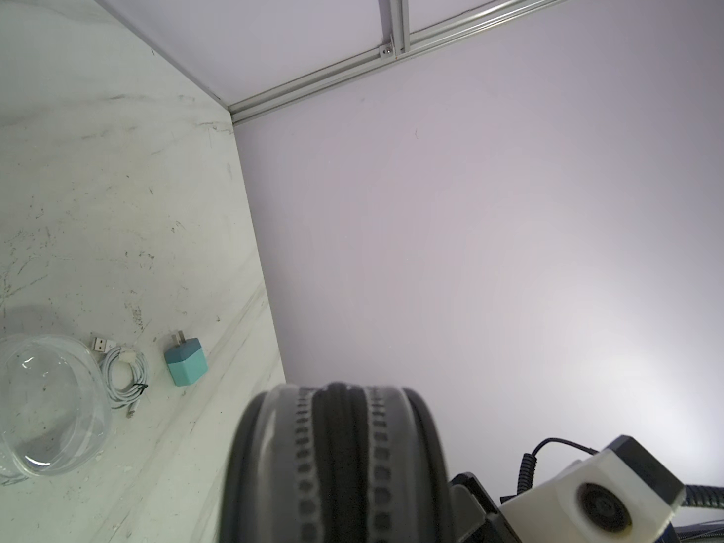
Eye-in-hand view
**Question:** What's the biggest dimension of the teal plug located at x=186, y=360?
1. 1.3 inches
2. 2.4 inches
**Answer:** 2.

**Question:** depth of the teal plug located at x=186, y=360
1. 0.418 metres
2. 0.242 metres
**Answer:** 1.

